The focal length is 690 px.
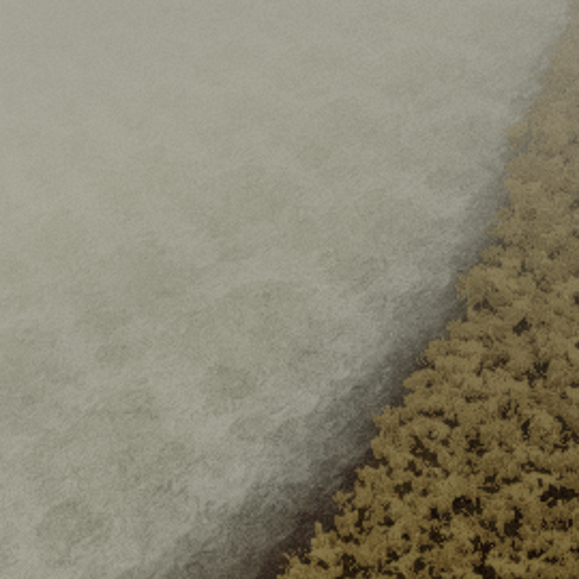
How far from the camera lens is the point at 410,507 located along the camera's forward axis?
13037 mm

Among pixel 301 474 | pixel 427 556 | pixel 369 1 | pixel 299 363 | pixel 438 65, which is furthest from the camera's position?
pixel 369 1

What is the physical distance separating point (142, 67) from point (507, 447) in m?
30.7

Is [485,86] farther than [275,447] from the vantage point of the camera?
Yes

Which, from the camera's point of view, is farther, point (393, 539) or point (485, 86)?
point (485, 86)

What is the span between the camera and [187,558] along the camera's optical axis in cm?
1270

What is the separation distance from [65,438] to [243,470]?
471 cm

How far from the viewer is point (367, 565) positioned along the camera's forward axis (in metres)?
12.2

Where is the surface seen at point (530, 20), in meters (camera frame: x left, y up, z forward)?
(-9.18, 10.59, 31.18)

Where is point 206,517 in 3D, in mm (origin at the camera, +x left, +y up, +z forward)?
(1703, -4630, 13454)

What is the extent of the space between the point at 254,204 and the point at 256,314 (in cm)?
594

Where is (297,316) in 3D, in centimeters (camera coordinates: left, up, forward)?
(-6, -76, 1844)

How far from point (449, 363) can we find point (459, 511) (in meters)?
3.30

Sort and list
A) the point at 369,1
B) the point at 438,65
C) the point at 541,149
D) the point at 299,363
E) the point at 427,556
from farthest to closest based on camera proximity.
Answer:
the point at 369,1
the point at 438,65
the point at 541,149
the point at 299,363
the point at 427,556

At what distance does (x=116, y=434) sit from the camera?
1579 cm

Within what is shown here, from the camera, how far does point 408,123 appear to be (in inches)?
1031

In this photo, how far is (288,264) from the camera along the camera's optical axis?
804 inches

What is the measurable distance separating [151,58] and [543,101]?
22.2m

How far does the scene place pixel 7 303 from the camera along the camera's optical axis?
21063 mm

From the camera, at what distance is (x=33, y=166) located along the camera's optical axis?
1173 inches

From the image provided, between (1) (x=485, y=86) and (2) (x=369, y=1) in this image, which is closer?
(1) (x=485, y=86)
